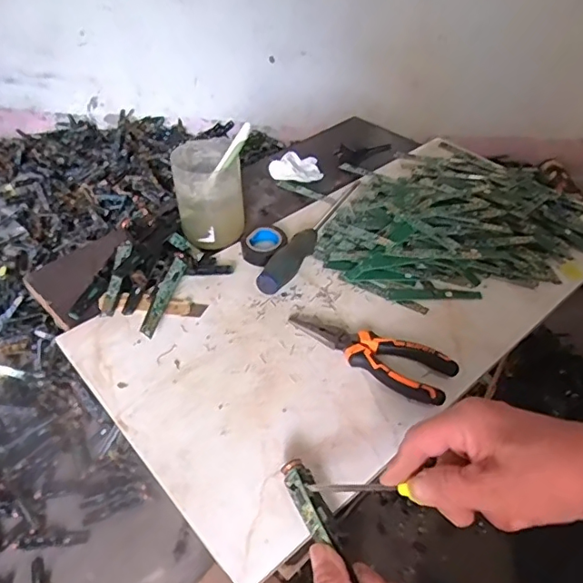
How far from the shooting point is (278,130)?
143.5 centimetres

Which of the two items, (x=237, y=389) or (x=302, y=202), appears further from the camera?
(x=302, y=202)

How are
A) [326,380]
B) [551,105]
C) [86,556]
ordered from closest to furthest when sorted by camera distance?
1. [326,380]
2. [86,556]
3. [551,105]

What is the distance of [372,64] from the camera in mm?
1278

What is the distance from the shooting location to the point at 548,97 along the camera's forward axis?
118.0 cm

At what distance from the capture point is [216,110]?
141.3 cm

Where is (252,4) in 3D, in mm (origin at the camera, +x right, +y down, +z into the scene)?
(-88, -654, 1204)

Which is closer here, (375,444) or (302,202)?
(375,444)

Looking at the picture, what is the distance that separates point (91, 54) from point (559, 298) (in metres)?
1.27

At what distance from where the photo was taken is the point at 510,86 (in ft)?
3.94

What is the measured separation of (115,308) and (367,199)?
321 millimetres

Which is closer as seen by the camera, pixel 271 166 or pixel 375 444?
pixel 375 444

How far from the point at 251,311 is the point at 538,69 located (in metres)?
0.97

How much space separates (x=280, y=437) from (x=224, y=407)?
0.181 feet

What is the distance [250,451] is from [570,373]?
0.69 metres

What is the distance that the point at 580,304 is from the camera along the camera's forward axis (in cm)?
100.9

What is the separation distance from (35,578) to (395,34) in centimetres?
124.6

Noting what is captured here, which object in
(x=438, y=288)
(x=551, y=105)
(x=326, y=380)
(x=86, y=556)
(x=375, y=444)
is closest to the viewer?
(x=375, y=444)

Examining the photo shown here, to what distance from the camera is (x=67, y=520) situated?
2.621 ft

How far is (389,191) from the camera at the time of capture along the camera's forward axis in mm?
659

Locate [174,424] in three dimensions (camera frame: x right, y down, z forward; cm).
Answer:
(-9.6, 10.9, 43.4)

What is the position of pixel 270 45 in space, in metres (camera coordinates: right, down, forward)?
(-0.052, -0.593, 1.273)

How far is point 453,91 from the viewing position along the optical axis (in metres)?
1.27
